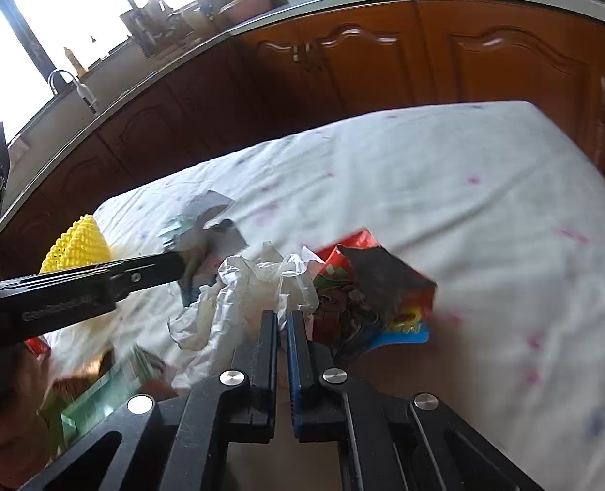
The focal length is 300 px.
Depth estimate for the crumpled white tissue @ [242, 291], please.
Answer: 128 millimeters
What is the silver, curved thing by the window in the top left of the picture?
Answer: A kitchen faucet
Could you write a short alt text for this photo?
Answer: Black gripper jaws reach toward crumpled wrappers and paper on a cloth-covered table in a kitchen.
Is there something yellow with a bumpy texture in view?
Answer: Yes, a bumpy yellow object sits on the left side of the table.
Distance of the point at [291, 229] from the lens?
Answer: 219 millimeters
